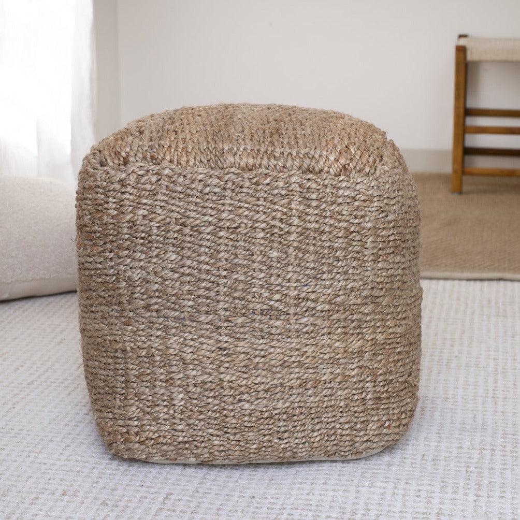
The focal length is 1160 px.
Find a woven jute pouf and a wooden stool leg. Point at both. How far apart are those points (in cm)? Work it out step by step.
Woven jute pouf: pixel (248, 286), depth ~ 150.9 cm
Wooden stool leg: pixel (459, 119), depth ~ 331.5 cm
Gap across the image ~ 72.7 cm
Depth gap = 331.5 - 150.9 = 180.6 cm
Straight-line distance = sqrt(gap across the image**2 + depth gap**2) = sqrt(72.7**2 + 180.6**2) = 194.7 cm
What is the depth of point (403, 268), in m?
1.56
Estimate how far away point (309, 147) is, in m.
1.51
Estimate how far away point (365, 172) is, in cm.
151.0
